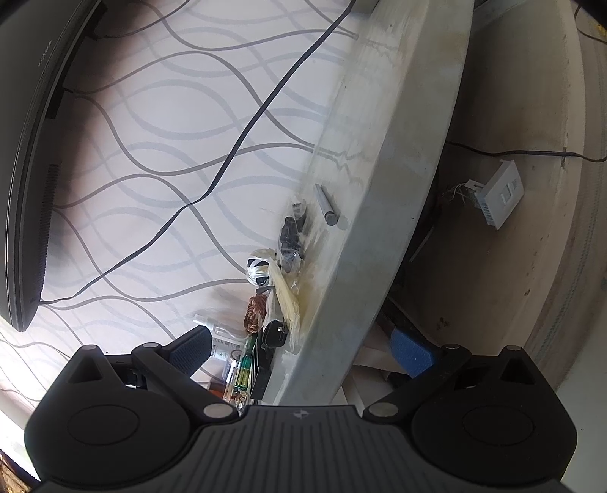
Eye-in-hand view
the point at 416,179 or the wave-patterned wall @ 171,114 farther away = The wave-patterned wall @ 171,114.
